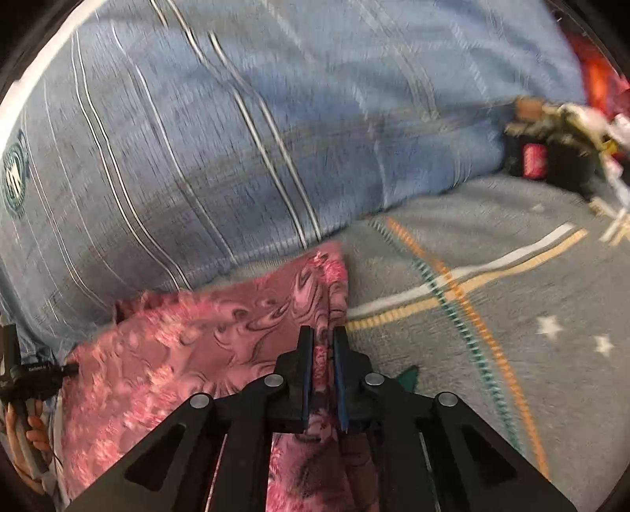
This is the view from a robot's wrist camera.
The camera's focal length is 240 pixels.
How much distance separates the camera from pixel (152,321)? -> Estimated at 6.8 in.
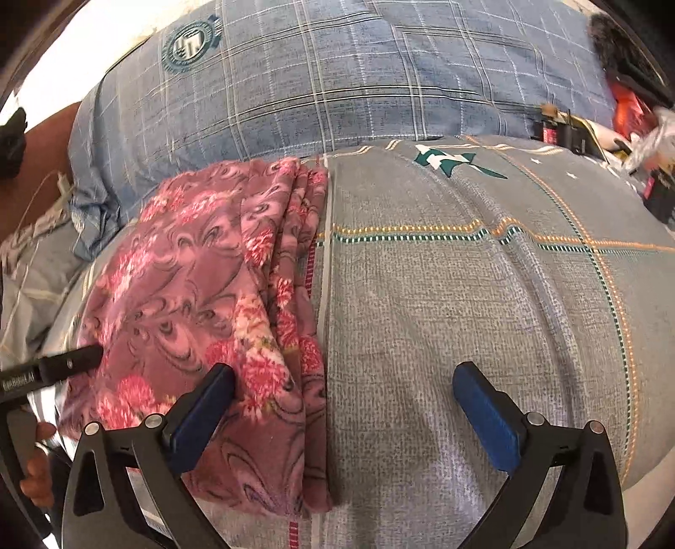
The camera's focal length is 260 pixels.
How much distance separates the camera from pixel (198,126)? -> Estimated at 14.1 in.
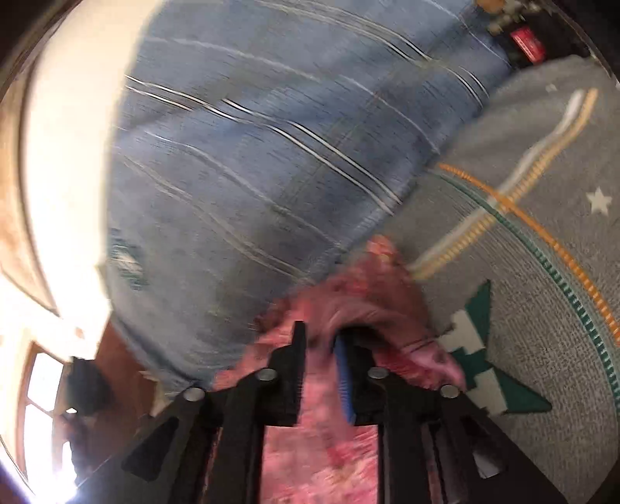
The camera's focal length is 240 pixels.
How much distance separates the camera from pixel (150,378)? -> Estimated at 26.4 in.
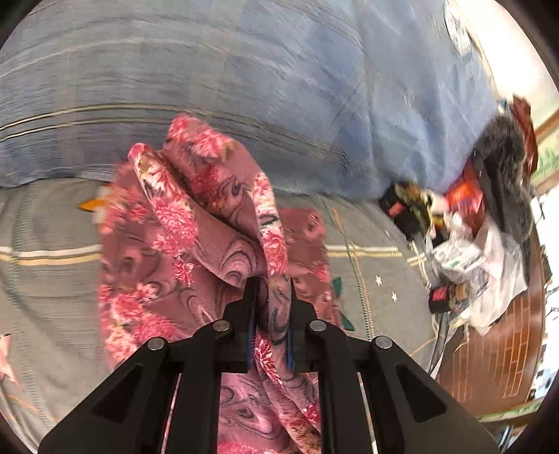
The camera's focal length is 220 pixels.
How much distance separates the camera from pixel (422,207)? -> Estimated at 15.0 in.
